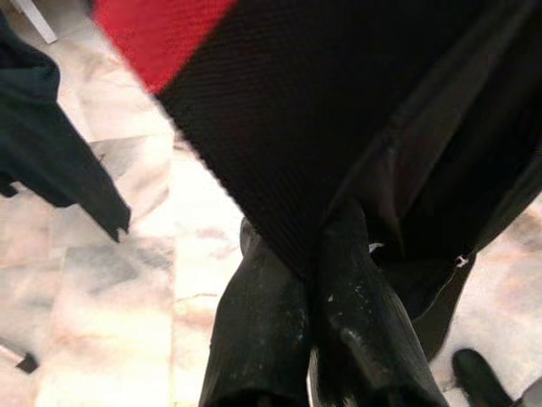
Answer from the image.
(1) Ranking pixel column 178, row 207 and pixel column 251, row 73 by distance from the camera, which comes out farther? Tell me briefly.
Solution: Pixel column 178, row 207 is more distant.
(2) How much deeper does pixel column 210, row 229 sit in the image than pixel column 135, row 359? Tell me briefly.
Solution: Pixel column 210, row 229 is farther by 106 mm.
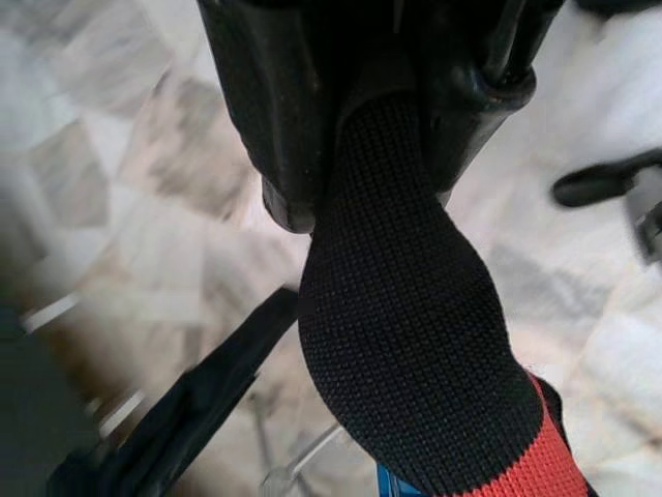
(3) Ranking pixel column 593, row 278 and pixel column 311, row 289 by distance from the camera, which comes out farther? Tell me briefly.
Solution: Pixel column 593, row 278 is more distant.
